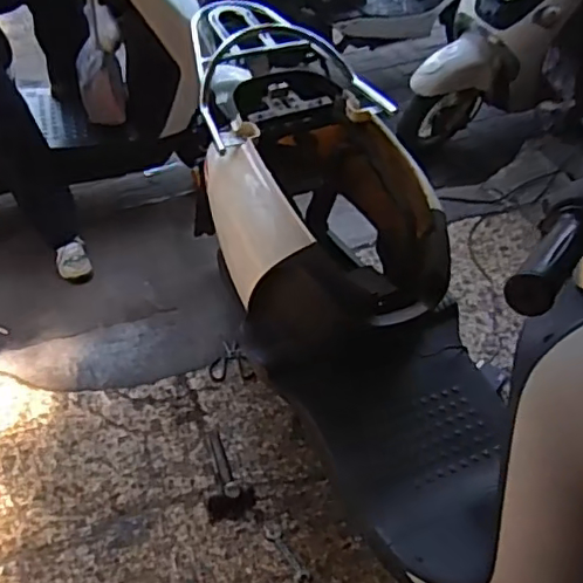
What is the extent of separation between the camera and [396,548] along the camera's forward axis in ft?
3.622

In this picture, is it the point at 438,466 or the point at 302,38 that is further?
the point at 302,38

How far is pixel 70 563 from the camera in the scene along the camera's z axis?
135.8 centimetres

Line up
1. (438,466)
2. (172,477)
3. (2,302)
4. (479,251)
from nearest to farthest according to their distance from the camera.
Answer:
(438,466) → (172,477) → (2,302) → (479,251)

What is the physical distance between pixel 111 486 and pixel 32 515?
18.2cm

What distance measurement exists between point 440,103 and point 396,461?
5.695 feet

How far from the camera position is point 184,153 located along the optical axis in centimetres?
224.3

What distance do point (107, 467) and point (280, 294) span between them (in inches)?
25.27

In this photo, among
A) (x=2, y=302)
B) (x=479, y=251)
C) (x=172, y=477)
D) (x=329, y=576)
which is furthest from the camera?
(x=479, y=251)

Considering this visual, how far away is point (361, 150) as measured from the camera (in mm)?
1464

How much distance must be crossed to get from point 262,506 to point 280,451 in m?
0.153

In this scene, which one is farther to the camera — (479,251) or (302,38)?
(479,251)

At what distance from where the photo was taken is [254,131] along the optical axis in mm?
1342

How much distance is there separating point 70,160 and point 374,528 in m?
1.687

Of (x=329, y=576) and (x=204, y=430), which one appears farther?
(x=204, y=430)

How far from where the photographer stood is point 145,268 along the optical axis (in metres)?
2.002

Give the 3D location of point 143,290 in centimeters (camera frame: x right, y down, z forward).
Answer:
(-42.7, 0.2, 189.4)

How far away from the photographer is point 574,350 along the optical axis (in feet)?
2.329

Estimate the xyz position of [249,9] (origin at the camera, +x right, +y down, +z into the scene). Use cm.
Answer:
(-9.7, -64.0, 156.9)

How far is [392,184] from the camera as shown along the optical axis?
1424mm

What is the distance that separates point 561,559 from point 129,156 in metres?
1.917

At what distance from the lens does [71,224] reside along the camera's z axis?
207.7 cm

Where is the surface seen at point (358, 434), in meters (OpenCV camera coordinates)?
(0.123, 0.265, 1.201)
